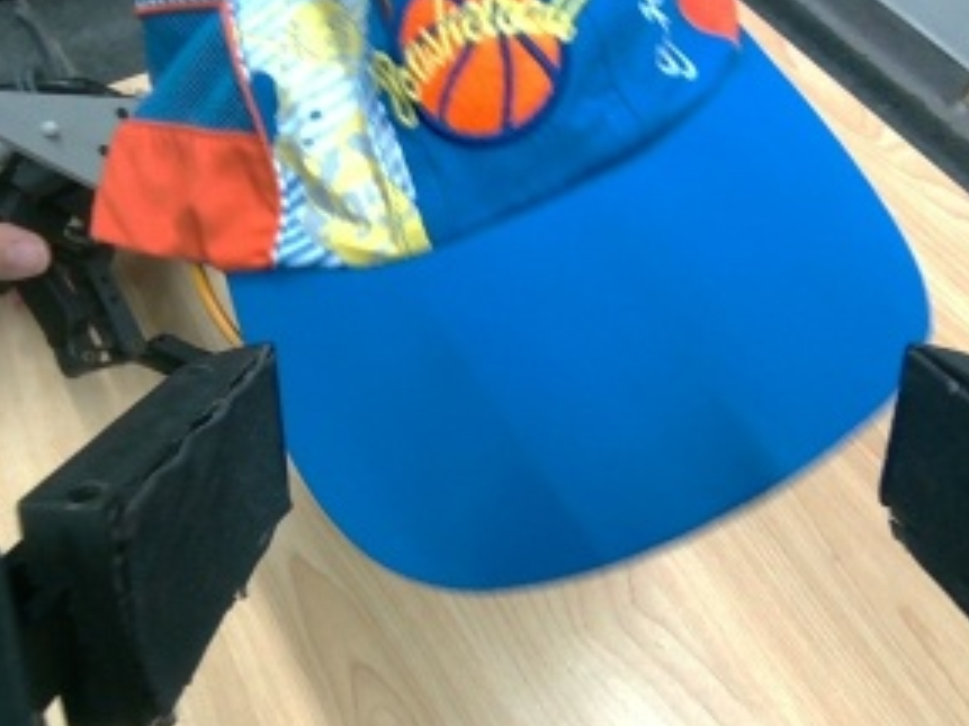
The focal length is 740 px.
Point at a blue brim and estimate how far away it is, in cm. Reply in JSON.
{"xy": [565, 383], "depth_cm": 13.9}
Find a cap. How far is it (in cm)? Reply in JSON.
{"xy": [535, 214], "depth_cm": 14.8}
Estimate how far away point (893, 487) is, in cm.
9.5
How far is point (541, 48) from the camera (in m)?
0.142
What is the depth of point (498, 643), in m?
0.325
